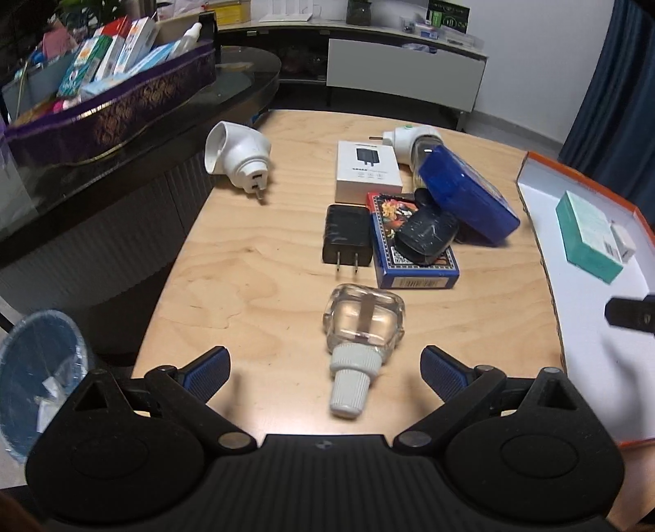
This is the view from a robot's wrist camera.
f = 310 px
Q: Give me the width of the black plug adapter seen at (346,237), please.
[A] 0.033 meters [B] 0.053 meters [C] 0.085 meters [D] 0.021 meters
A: A
